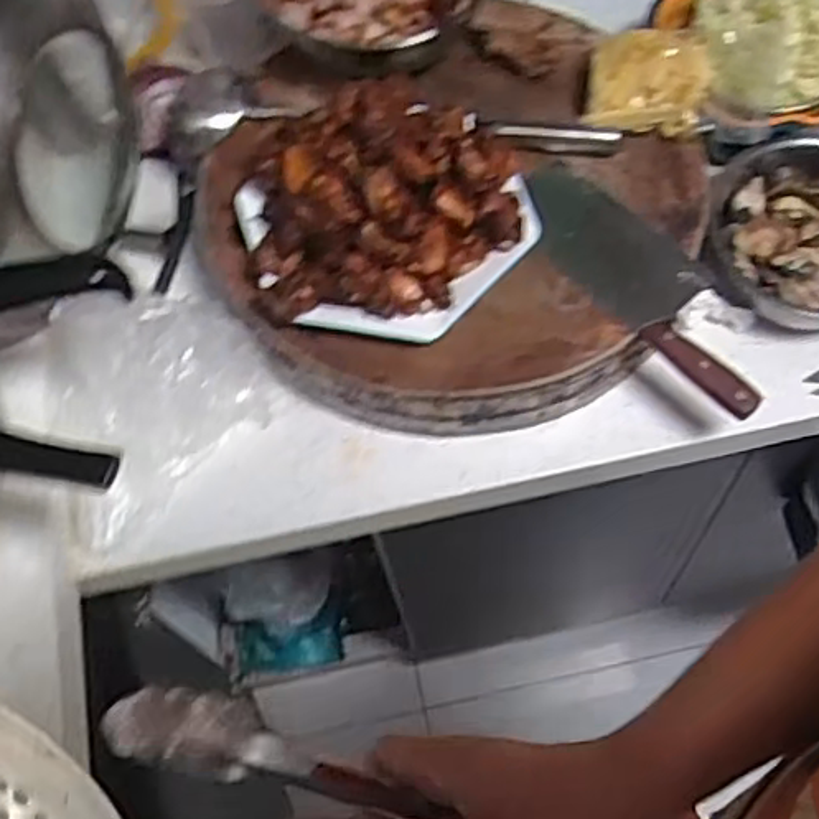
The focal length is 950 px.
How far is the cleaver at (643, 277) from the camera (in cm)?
84.3
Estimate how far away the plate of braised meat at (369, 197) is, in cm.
81.0
